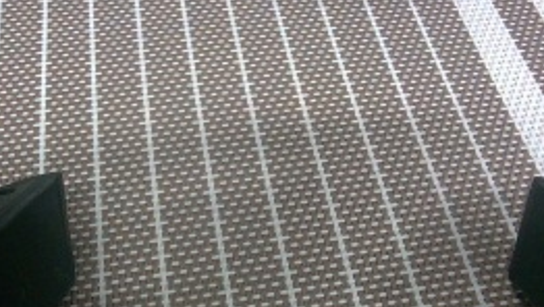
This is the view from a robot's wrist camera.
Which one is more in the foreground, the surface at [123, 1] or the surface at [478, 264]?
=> The surface at [478, 264].
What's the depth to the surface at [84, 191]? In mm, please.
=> 98 mm.
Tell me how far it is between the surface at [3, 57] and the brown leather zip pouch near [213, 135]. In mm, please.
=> No brown leather zip pouch in this image.
